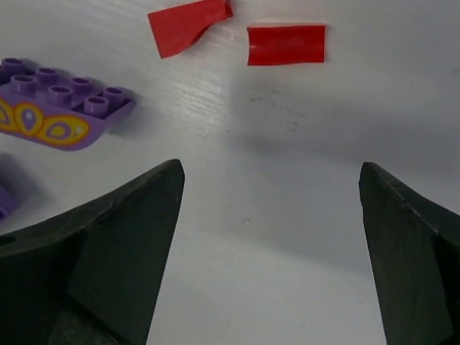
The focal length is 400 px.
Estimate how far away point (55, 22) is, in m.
0.180
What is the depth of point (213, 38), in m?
0.178
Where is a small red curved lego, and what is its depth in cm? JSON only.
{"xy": [179, 26], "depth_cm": 16.6}
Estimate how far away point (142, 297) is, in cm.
10.8
